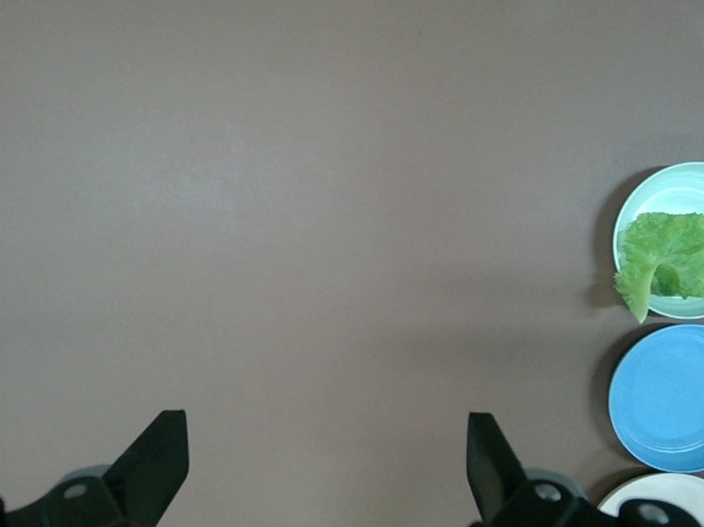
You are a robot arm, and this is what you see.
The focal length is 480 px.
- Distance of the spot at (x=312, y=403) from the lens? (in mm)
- Around 644 mm.
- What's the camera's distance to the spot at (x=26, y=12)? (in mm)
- Maybe 612 mm.
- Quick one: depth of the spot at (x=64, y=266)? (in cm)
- The camera is 63.6 cm from the spot at (x=64, y=266).
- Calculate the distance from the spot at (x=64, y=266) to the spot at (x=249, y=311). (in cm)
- I'd say 25.6 cm.
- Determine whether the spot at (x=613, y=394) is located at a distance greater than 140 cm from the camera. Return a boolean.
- False
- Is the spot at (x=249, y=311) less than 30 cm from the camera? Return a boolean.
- False
